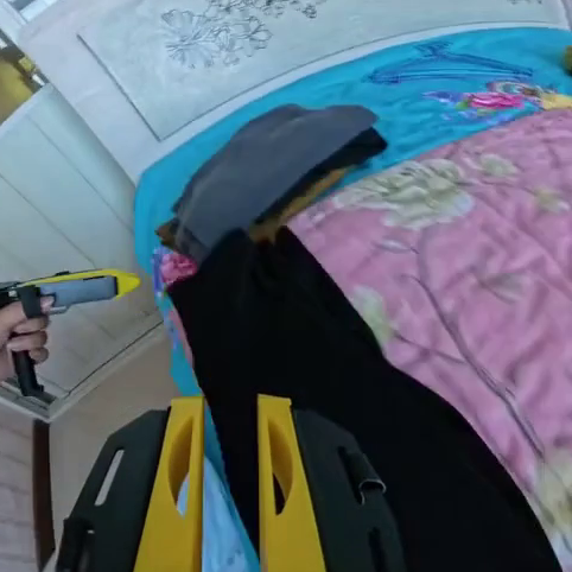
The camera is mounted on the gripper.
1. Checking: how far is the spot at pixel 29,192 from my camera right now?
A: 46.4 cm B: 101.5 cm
B
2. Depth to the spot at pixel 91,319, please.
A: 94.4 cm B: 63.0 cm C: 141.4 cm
C
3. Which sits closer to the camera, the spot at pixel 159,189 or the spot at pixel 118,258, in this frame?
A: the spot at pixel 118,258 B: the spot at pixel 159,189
B
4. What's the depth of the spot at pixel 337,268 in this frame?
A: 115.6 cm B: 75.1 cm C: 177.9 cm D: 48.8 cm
D
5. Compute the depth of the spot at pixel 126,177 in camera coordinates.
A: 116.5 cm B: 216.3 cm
A
